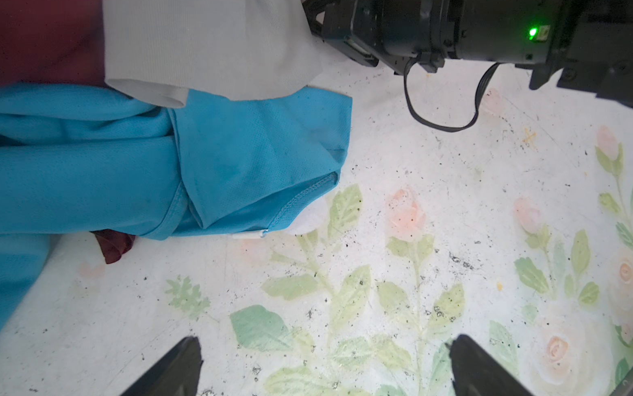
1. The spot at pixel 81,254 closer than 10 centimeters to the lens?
No
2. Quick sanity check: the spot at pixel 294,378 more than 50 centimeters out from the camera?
No
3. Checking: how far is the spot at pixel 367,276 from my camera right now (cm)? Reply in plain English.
Roughly 24.7 centimeters.
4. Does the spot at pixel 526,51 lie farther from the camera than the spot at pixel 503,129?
No
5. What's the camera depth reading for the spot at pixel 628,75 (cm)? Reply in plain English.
Estimated at 11.2 centimeters.
